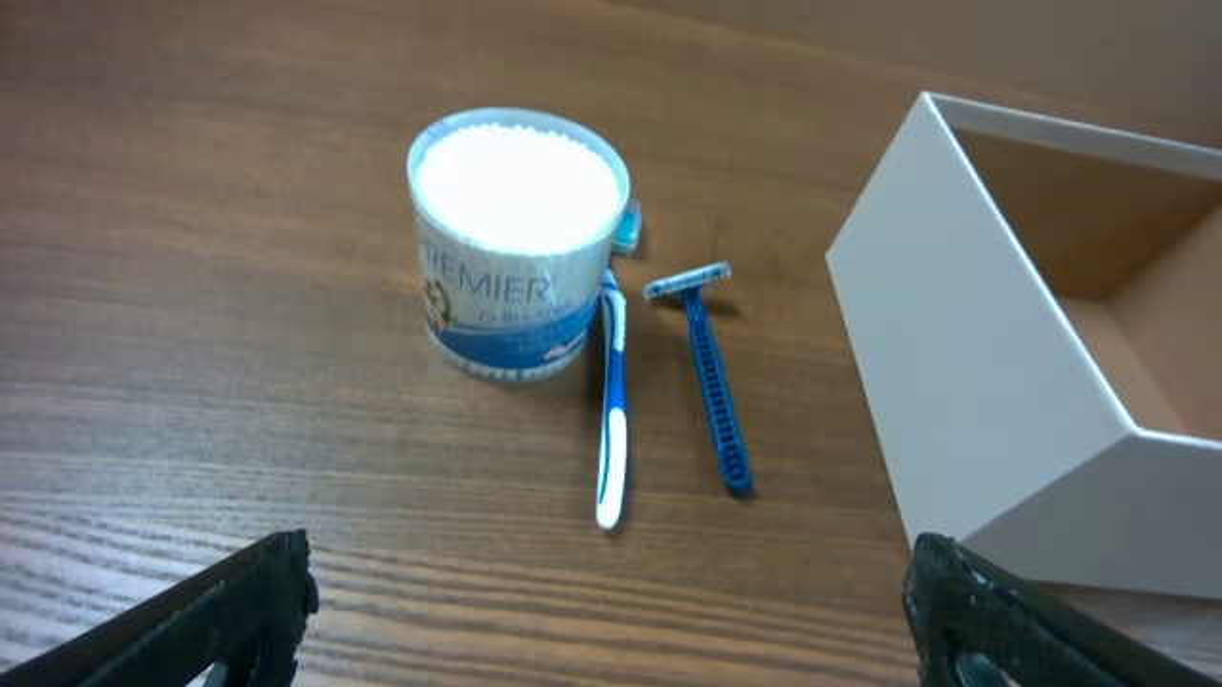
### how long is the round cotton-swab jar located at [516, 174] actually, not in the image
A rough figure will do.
107 millimeters.

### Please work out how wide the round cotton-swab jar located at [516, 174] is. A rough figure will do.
It's about 66 millimeters across.

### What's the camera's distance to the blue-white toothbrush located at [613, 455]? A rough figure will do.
Looks like 234 millimeters.

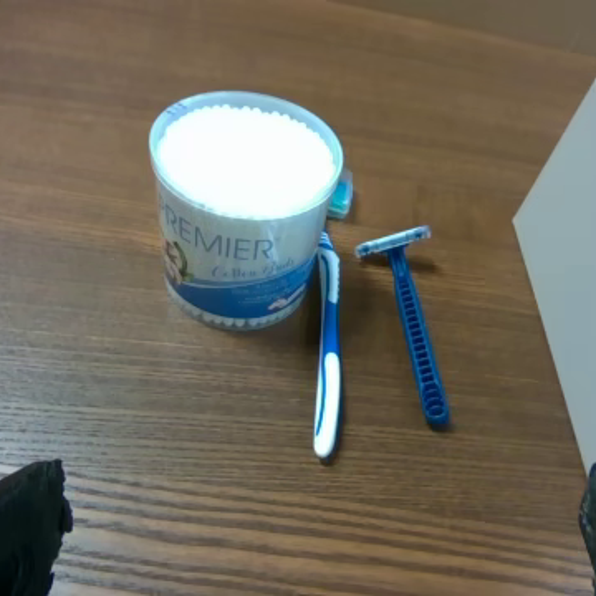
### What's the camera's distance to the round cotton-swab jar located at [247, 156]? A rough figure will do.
Looks like 221 millimeters.

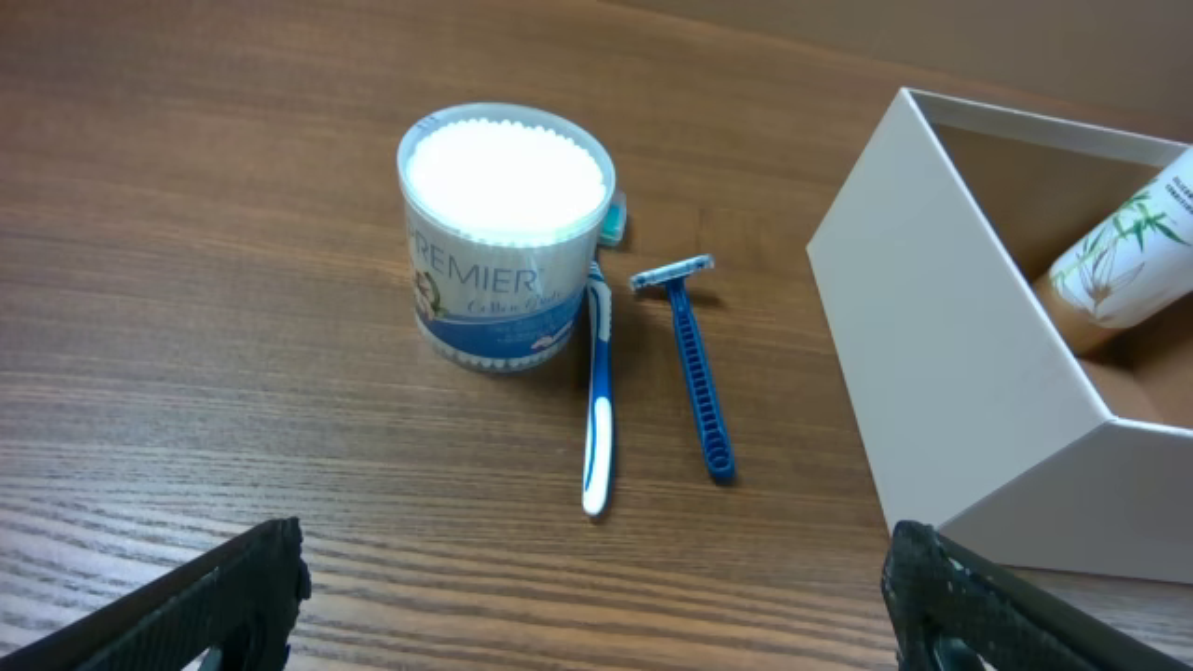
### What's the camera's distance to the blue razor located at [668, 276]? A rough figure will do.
Looks like 297 millimeters.

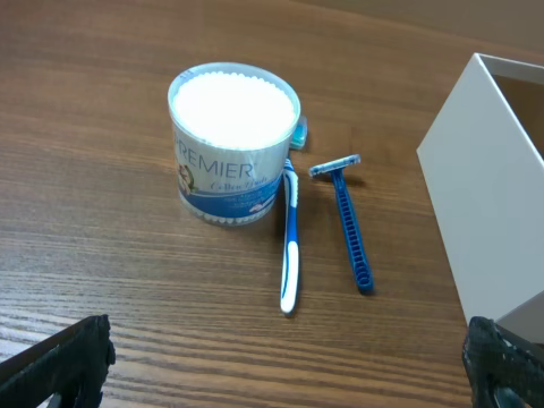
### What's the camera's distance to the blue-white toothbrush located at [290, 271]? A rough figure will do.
Looks like 233 millimeters.

